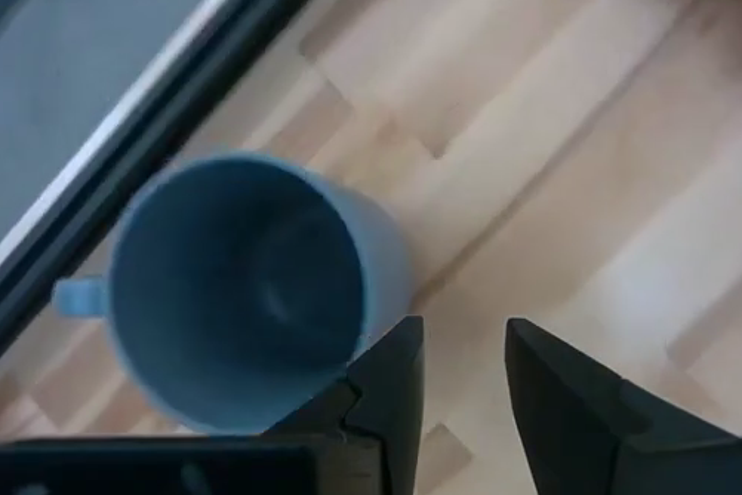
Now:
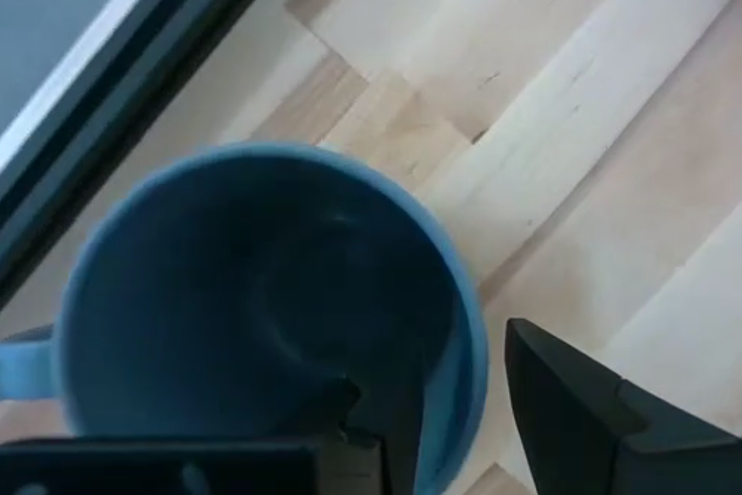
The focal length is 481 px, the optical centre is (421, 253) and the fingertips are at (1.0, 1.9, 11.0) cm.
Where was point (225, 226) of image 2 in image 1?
[227, 214]
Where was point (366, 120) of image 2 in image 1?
[351, 139]
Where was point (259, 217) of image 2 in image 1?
[257, 209]
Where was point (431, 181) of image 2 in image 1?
[396, 189]
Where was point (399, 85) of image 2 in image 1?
[378, 111]
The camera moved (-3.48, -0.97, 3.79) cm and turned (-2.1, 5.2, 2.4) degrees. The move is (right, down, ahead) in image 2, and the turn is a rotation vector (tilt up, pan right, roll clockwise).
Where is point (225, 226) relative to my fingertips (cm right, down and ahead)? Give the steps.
Match in image 1: (227, 214)
Lens distortion: small
Without the rotation = (227, 214) rotated by (2.1, -5.2, -2.4) degrees = (171, 204)
Parallax in x = 171 - 225 = -54 px
Pixels from centre = 171 - 421 = -250 px
Depth = (focal length * move right - pixels from centre * move ahead) / parallax = (481 * (-3.48) - (-250) * 3.79) / (-54) = (-1673.88 - (-947.5)) / (-54) = -726.38 / (-54) = 13.5 cm
Right of the camera = (x - centre x) * depth / focal length = (225 - 421) * 13.5 / 481 = -5.5 cm
Down from the camera = (y - centre y) * depth / focal length = (226 - 253) * 13.5 / 481 = -0.8 cm
Offset = (right, down, depth) - fingertips = (-5.5, -0.8, 13.5) - (1.0, 1.9, 11.0) = (-6.5, -2.7, 2.5) cm
Between the fingers? no
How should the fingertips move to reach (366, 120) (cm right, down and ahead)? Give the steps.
Match in image 1: (351, 139)
Lens distortion: small
Without the rotation = (351, 139) rotated by (2.1, -5.2, -2.4) degrees = (300, 122)
Parallax in x = 300 - 366 = -66 px
Pixels from centre = 300 - 421 = -121 px
Depth = (focal length * move right - pixels from centre * move ahead) / parallax = (481 * (-3.48) - (-121) * 3.79) / (-66) = (-1673.88 - (-458.59)) / (-66) = -1215.29 / (-66) = 18.4 cm
Right of the camera = (x - centre x) * depth / focal length = (366 - 421) * 18.4 / 481 = -2.1 cm
Down from the camera = (y - centre y) * depth / focal length = (120 - 253) * 18.4 / 481 = -5.1 cm
Offset = (right, down, depth) - fingertips = (-2.1, -5.1, 18.4) - (1.0, 1.9, 11.0) = (-3.1, -7.0, 7.4) cm
Between the fingers? no
